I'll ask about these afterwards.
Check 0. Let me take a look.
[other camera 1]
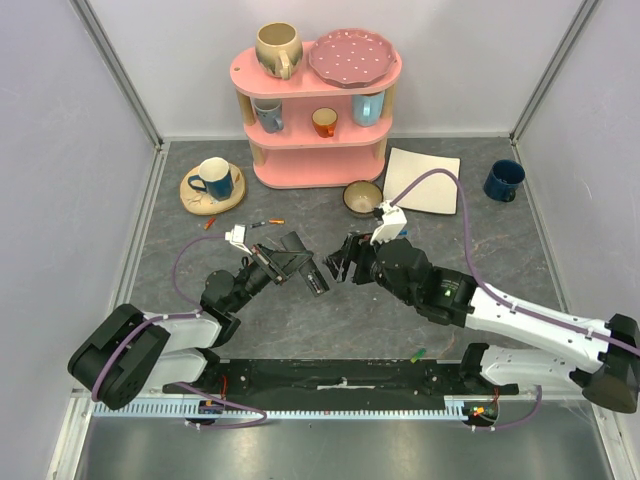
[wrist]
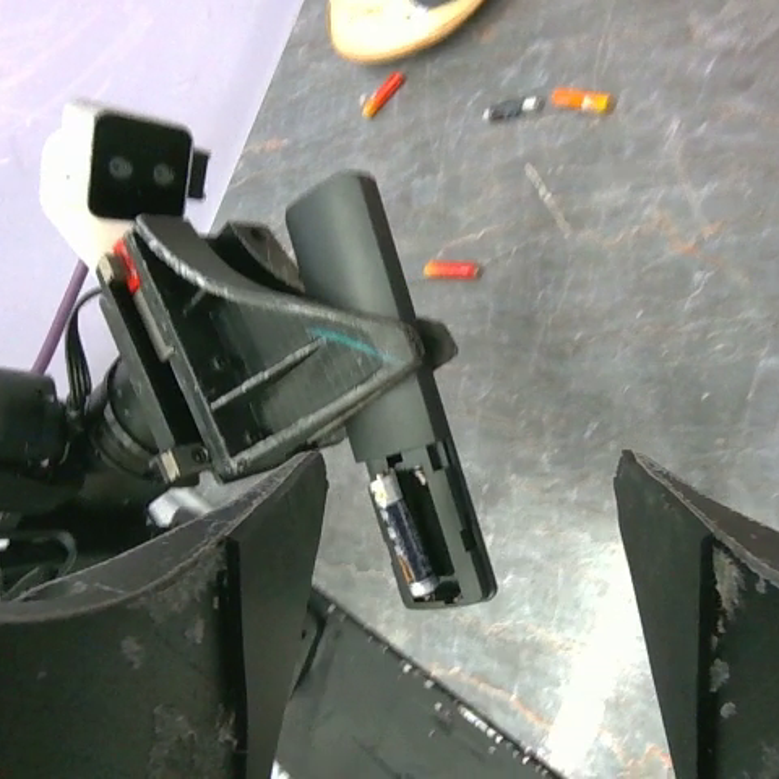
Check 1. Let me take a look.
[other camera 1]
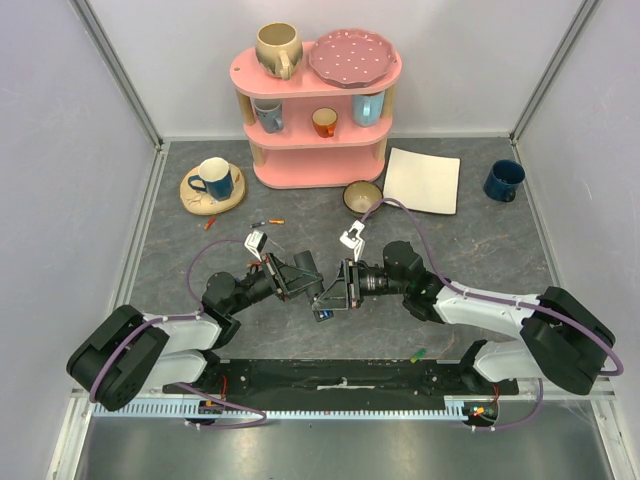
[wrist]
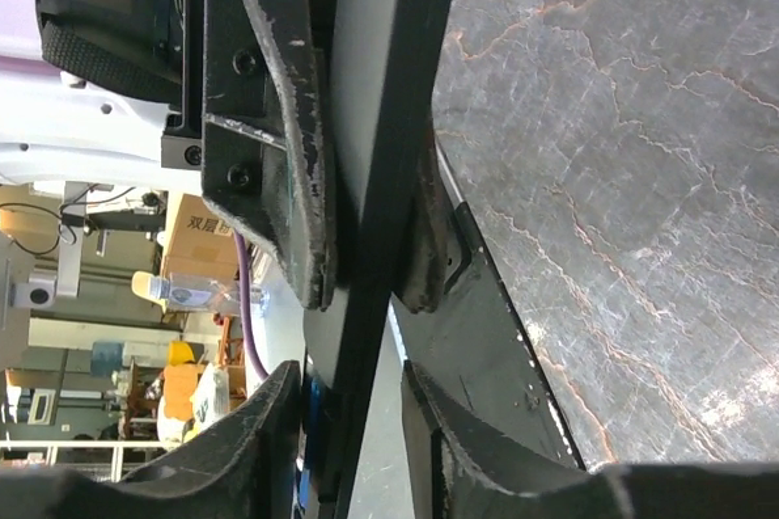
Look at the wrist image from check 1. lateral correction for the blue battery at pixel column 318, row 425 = left 7 millimetres
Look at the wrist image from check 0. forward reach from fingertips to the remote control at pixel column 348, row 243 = 90 millimetres
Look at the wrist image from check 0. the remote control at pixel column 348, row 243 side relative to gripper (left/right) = left
